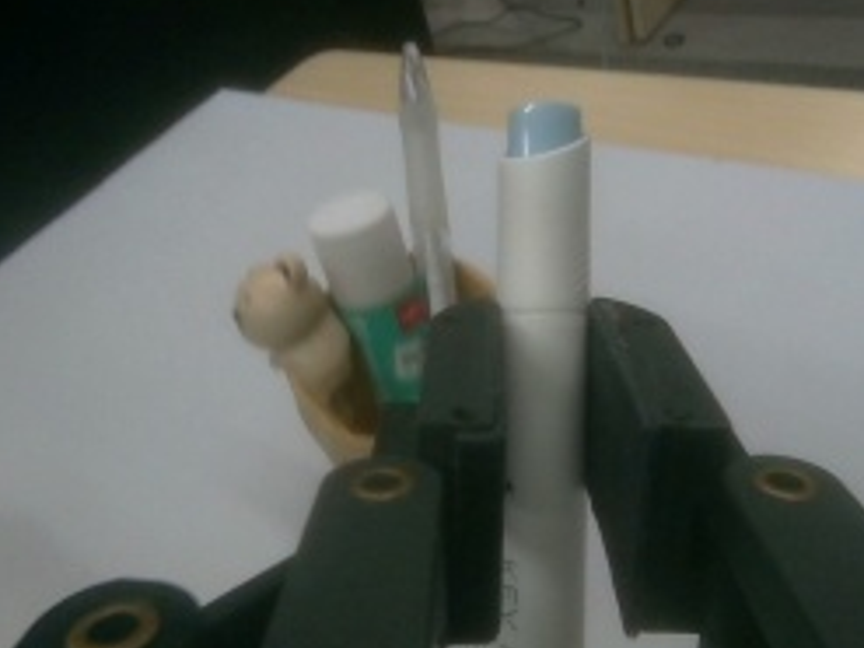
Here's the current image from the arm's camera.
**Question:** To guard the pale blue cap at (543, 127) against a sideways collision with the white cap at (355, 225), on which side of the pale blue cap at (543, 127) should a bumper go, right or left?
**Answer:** Left

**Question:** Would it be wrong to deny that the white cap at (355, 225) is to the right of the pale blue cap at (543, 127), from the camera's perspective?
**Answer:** No

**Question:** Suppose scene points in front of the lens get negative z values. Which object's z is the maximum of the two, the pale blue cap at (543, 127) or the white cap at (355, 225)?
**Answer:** The pale blue cap

